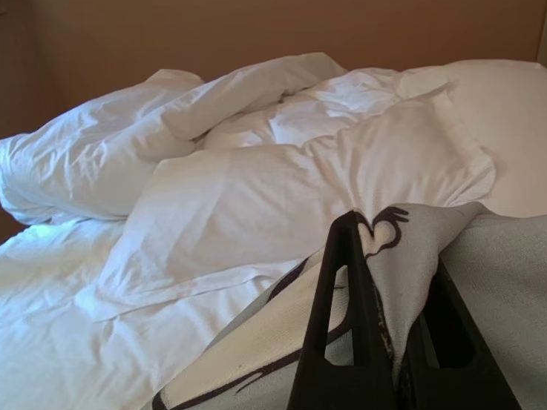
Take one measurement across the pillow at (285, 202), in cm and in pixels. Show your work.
Real size ≈ 73.8 cm
Opposite edges: (116, 244), (483, 153)
Apparent size = sqrt((483 - 116)^2 + (244 - 153)^2) = 378 px
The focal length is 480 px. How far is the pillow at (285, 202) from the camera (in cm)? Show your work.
Depth = focal length * real size / apparent size = 480 * 73.8 / 378 = 93.7 cm
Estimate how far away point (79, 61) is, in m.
2.386
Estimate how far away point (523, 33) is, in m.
2.170
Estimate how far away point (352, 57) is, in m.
2.283
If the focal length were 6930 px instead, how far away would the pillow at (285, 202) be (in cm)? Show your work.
Depth = focal length * real size / apparent size = 6930 * 73.8 / 378 = 1353.0 cm
